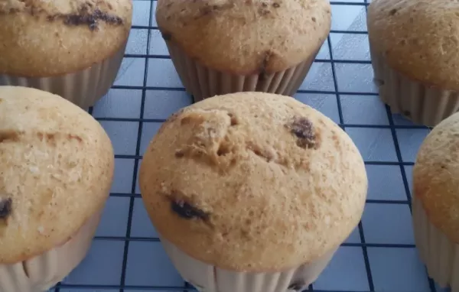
Identify the one closer to the camera: the golden brown muffin crust at column 252, row 183 or the paper muffin liner at column 233, row 82.
A. the golden brown muffin crust
B. the paper muffin liner
Answer: A.
Teleop here, how wide is the golden brown muffin crust at column 252, row 183 so I can set the jaws?
A. 15 cm
B. 4 cm
C. 29 cm
D. 8 cm
Answer: D.
